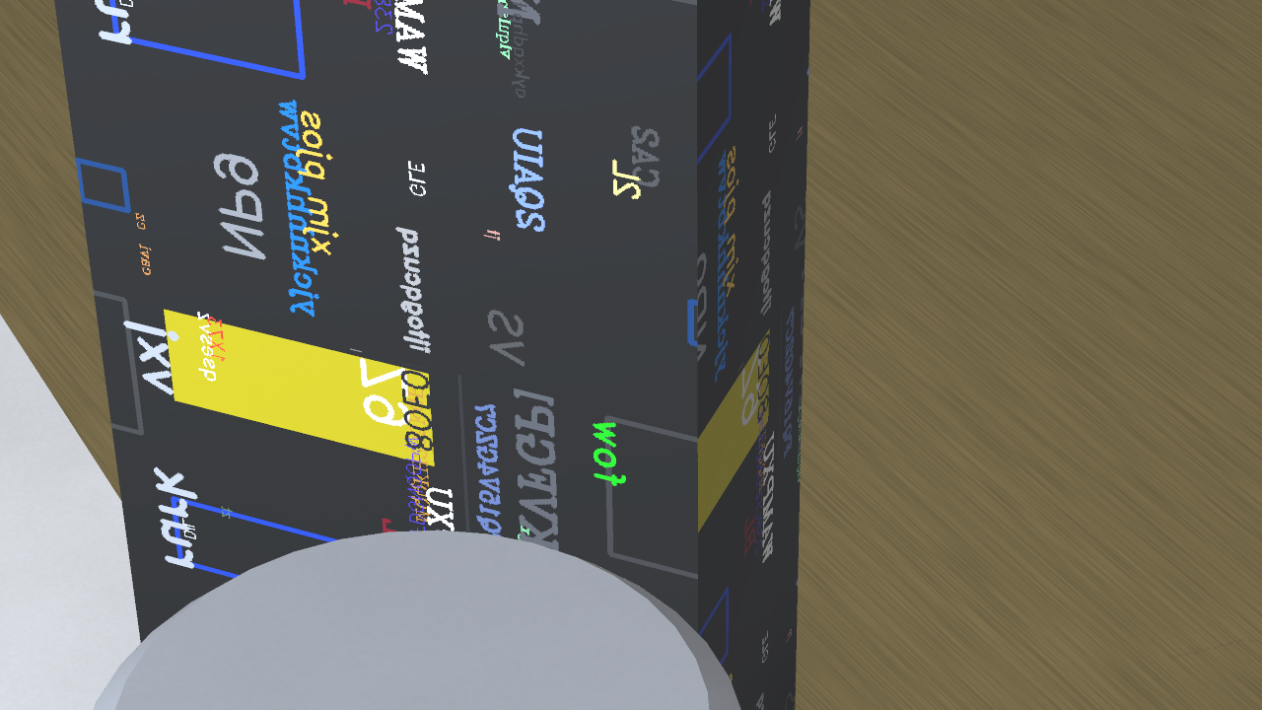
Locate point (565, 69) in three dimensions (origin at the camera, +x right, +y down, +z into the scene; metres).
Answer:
(-0.008, -0.036, 0.418)

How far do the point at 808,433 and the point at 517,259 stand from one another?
157 millimetres

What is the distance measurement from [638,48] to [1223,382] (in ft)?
0.712

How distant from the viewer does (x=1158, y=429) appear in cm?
58.6

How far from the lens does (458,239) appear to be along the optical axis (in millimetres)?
440

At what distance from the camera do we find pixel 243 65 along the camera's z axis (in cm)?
43.8

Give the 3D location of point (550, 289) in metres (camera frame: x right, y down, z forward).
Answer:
(-0.011, -0.009, 0.439)

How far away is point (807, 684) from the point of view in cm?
53.3

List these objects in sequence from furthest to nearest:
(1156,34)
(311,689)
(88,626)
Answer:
(1156,34) > (88,626) > (311,689)

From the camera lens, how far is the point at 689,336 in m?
0.434

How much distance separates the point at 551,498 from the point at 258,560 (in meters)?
0.055

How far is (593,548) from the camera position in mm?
463

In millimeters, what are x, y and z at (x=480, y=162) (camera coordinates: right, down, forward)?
(-19, -25, 432)

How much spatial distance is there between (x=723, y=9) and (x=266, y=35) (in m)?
0.062

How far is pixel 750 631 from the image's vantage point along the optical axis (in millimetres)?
490

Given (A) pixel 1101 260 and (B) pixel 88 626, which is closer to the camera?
(B) pixel 88 626

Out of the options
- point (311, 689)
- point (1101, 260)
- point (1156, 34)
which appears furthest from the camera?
point (1156, 34)

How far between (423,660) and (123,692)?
33 mm

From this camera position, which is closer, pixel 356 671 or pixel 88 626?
pixel 356 671

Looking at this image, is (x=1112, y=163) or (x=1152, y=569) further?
(x=1112, y=163)

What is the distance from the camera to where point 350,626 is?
379 millimetres

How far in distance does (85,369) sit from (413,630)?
0.240 m

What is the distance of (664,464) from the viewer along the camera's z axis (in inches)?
17.67
